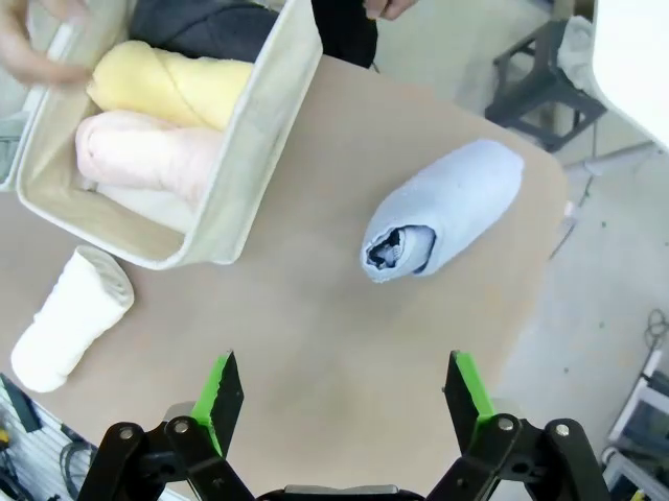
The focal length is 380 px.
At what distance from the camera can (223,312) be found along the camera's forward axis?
407 mm

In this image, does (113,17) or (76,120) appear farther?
(76,120)

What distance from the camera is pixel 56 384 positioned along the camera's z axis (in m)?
0.391

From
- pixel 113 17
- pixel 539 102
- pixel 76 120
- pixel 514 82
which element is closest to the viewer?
pixel 113 17

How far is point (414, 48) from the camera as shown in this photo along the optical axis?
49.90 inches

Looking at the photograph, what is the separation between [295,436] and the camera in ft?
1.358

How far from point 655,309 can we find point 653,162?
696 millimetres

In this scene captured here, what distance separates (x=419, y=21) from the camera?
1.258m

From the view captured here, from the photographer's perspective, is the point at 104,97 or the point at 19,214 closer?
the point at 104,97

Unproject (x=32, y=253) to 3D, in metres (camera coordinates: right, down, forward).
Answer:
(-0.422, -0.008, 0.408)

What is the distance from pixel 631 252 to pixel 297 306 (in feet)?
5.311

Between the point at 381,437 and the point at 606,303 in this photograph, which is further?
the point at 606,303

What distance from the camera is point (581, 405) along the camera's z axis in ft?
4.395

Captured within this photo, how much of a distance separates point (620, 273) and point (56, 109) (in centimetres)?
183.7

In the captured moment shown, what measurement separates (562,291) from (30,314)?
63.53 inches

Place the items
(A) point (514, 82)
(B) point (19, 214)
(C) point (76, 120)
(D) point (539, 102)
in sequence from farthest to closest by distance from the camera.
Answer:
(A) point (514, 82), (D) point (539, 102), (B) point (19, 214), (C) point (76, 120)

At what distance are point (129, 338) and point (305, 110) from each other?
0.342 meters

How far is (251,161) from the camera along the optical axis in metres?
0.316

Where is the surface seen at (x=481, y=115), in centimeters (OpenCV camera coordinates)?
(54.7, -54.0, 128.1)

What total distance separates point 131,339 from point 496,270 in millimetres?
438

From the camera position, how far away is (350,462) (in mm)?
415

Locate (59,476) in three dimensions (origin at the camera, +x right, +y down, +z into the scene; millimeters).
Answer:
(-627, 494, 585)

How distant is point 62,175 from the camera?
0.328 m
